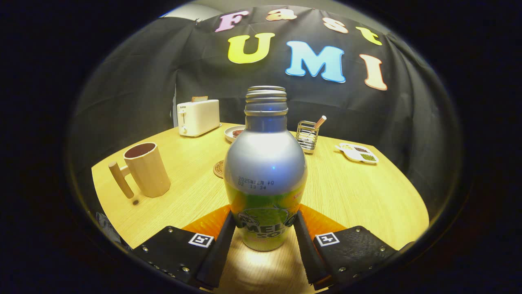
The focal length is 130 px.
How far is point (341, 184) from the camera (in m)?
0.268
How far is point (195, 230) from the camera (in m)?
0.080
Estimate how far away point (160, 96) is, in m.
0.736
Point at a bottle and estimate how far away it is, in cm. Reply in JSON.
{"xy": [265, 171], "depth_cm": 7.8}
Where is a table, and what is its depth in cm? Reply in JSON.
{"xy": [359, 192], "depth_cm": 23.5}
